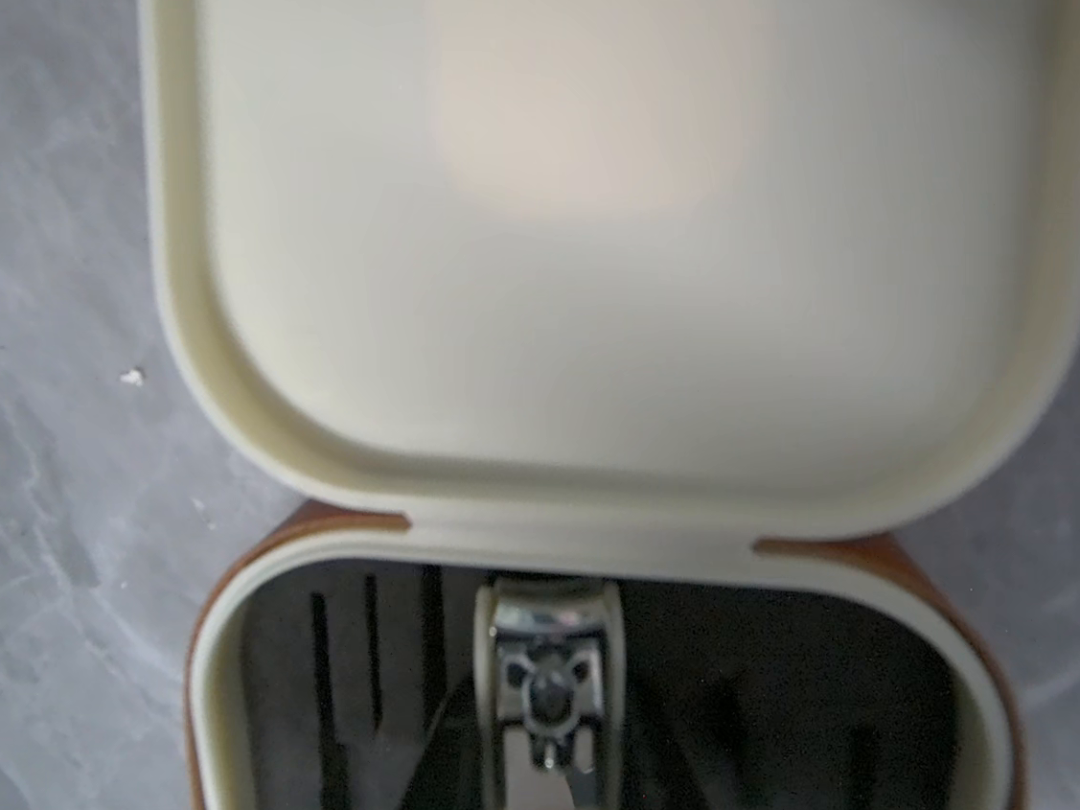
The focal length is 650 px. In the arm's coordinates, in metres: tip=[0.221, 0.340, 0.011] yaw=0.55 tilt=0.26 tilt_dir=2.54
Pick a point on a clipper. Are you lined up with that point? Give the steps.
Clipper: pixel (548, 689)
Spot straight below the gripper: (522, 728)
Gap right in the picture ≈ 0.005 m
Gap up in the picture ≈ 0.017 m
Picture right, in the arm's axes = (cos(yaw), sin(yaw)) = (cos(0.55), sin(0.55)) = (0.853, 0.523)
Picture up, in the arm's axes = (-sin(yaw), cos(yaw)) = (-0.523, 0.853)
Move = gap right × picture right + gap up × picture up = 0.005 × (0.853, 0.523) + 0.017 × (-0.523, 0.853) = (-0.005, 0.017) m
New position = tip + move = (0.221, 0.340) + (-0.005, 0.017) = (0.216, 0.357) m
Length of the move = √((-0.005)² + 0.017²) = 0.018 m
Lined up (within 0.02 m)? 0.018 < 0.02, so yes
